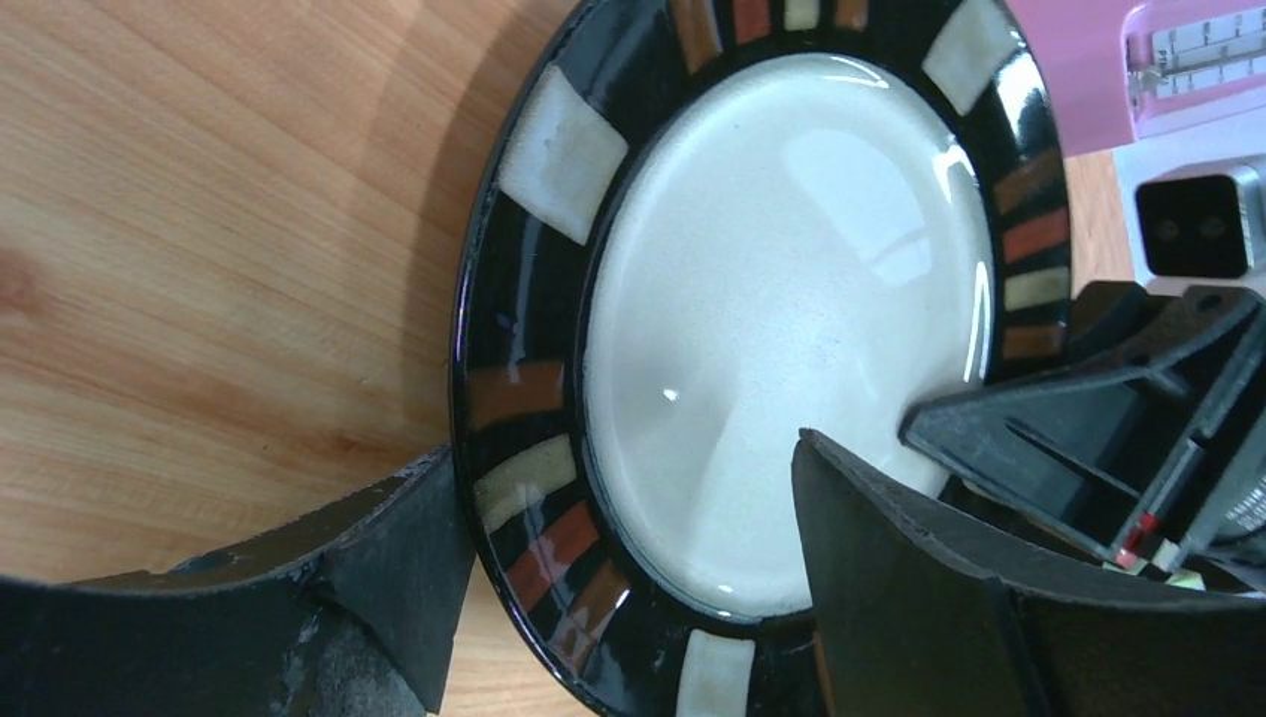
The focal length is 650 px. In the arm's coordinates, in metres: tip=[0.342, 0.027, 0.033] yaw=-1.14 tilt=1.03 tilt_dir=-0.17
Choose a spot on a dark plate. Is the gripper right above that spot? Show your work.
Dark plate: at (639, 53)
Going straight down, the gripper lands at: (613, 434)
Gap right in the image ≈ -0.009 m, ignoring height (the point only appears right of the landing spot because of the viewpoint)
Gap up in the image ≈ 0.081 m
Image right, in the arm's axes = (cos(yaw), sin(yaw)) = (cos(-1.14), sin(-1.14)) = (0.418, -0.909)
Image up, in the arm's axes = (-sin(yaw), cos(yaw)) = (0.909, 0.418)
Move = gap right × image right + gap up × image up = -0.009 × (0.418, -0.909) + 0.081 × (0.909, 0.418) = (0.070, 0.042) m
New position = tip + move = (0.342, 0.027) + (0.070, 0.042) = (0.412, 0.069) m
Distance to move = √(0.070² + 0.042²) = 0.082 m
Lined up (within 0.02 m)? 0.082 ≥ 0.02, so no
